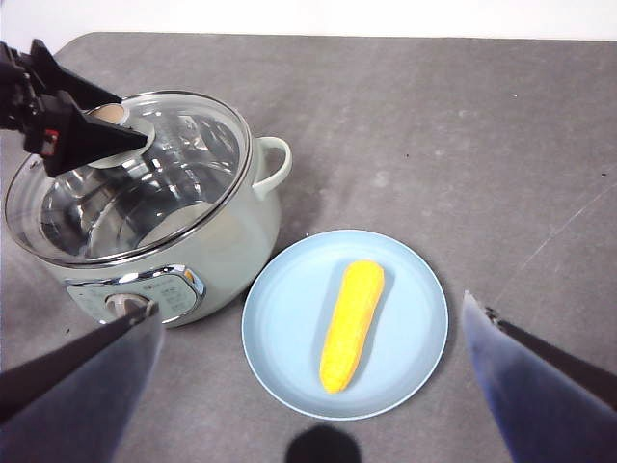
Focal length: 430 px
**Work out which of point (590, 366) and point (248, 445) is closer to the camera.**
point (590, 366)

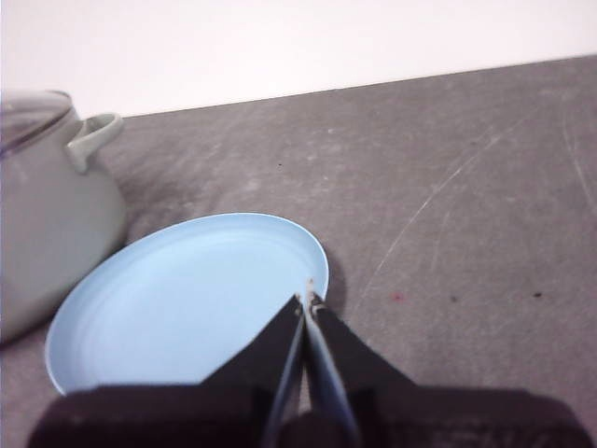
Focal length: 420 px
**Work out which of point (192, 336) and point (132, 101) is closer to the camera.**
point (192, 336)

